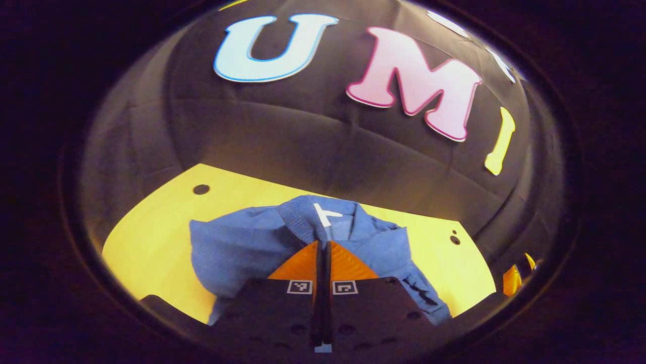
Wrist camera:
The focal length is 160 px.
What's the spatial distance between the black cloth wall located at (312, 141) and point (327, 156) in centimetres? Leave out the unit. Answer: 5.6
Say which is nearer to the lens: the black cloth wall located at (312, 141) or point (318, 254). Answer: point (318, 254)
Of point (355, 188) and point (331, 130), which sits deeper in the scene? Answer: point (355, 188)
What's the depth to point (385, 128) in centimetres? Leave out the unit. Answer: 32.9
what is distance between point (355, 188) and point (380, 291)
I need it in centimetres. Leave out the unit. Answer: 39.2
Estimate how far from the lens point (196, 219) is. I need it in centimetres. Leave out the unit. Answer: 30.0
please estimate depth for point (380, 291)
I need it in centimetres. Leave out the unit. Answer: 6.5
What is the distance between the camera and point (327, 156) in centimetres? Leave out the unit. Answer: 39.9
